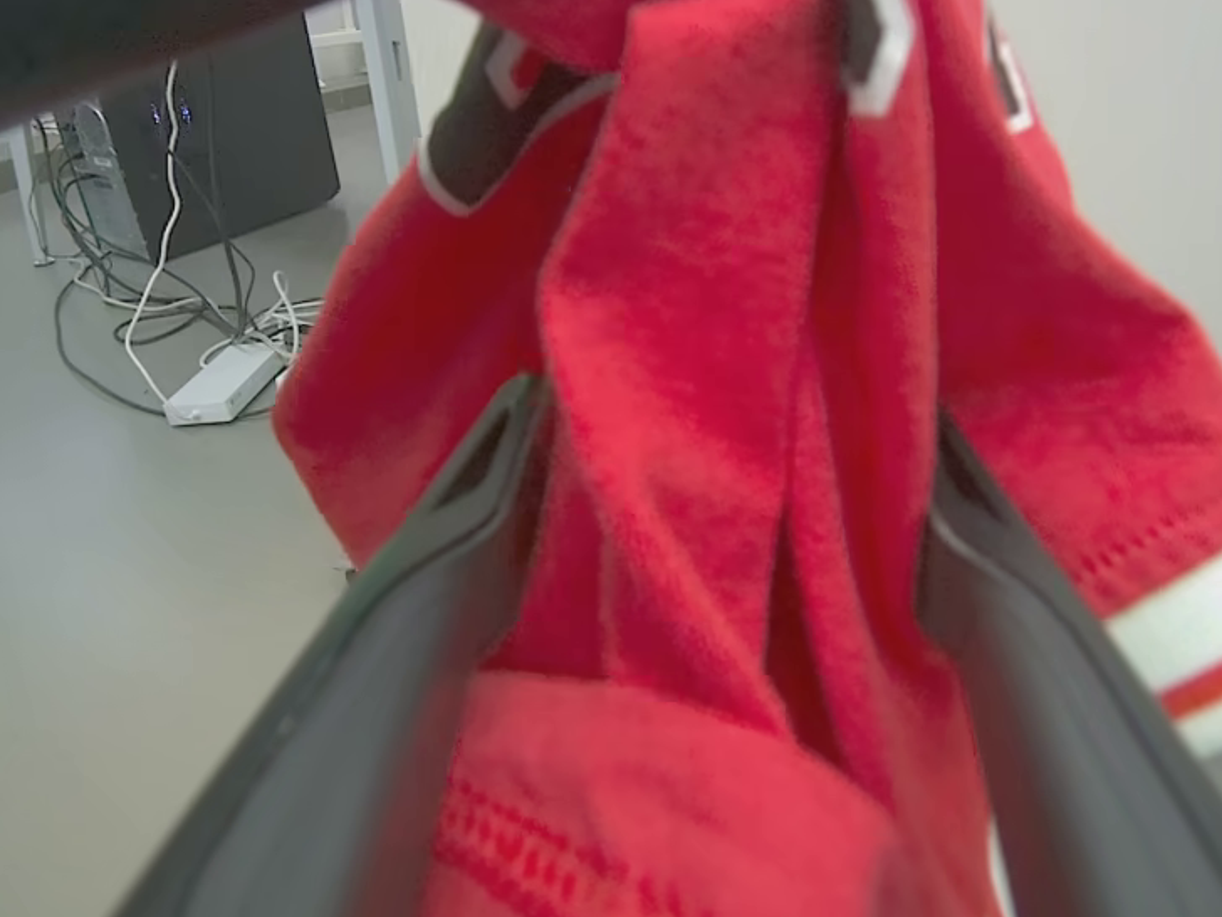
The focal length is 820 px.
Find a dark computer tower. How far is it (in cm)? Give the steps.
Location: (257, 162)
Edges: (81, 191), (322, 106)
Apparent span = √((322 - 81)² + (191 - 106)²) = 256 px
Real span ≈ 55.0 cm
Depth = focal length × real span / apparent span = 820 × 55.0 / 256 = 176.2 cm
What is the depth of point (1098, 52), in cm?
48.6
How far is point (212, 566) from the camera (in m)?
0.853
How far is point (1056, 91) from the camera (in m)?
0.503
